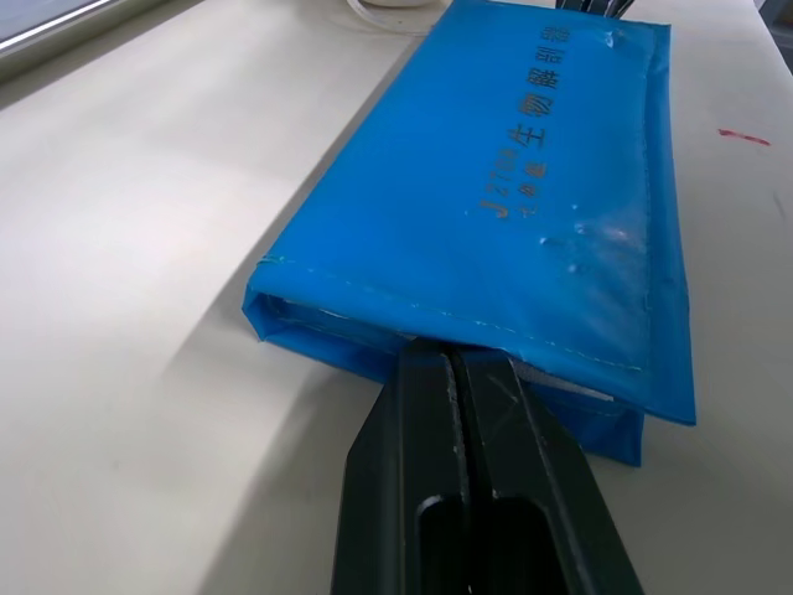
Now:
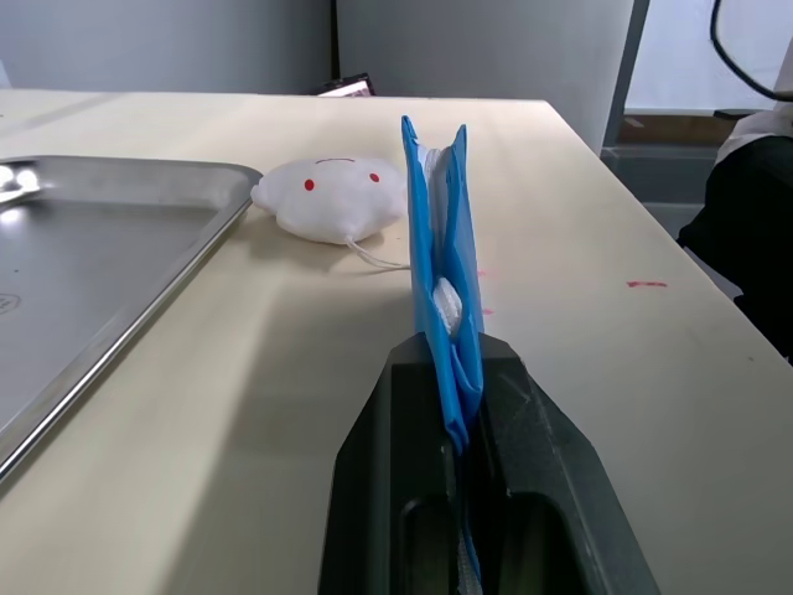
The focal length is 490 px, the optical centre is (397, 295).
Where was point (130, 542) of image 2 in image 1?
[7, 244]
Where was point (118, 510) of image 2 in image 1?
[5, 210]
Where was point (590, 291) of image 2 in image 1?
hidden
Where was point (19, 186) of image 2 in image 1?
out of view
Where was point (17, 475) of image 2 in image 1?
out of view
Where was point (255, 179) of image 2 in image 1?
out of view
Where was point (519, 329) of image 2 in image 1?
hidden
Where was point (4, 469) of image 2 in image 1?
out of view
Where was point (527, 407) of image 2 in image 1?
on the gripper
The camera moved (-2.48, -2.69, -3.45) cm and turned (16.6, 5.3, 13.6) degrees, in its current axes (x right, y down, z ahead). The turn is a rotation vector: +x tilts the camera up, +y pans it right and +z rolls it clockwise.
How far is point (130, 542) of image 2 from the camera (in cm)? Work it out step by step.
In image 1: (7, 244)
Lens distortion: small
With the camera's turn undone = (7, 244) rotated by (-16.6, -5.3, -13.6) degrees = (-75, 500)
Parallax in x = -75 - 130 = -205 px
Pixels from centre = -75 - 397 = -472 px
Depth = (focal length × move right - pixels from centre × move ahead) / parallax = (490 × (-2.48) - (-472) × (-3.45)) / (-205) = (-1215.2 - 1628.4) / (-205) = -2843.6 / (-205) = 13.9 cm
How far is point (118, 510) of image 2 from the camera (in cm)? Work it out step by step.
In image 1: (5, 210)
Lens distortion: small
With the camera's turn undone = (5, 210) rotated by (-16.6, -5.3, -13.6) degrees = (-77, 462)
Parallax in x = -77 - 118 = -195 px
Pixels from centre = -77 - 397 = -474 px
Depth = (focal length × move right - pixels from centre × move ahead) / parallax = (490 × (-2.48) - (-474) × (-3.45)) / (-195) = (-1215.2 - 1635.3) / (-195) = -2850.5 / (-195) = 14.6 cm
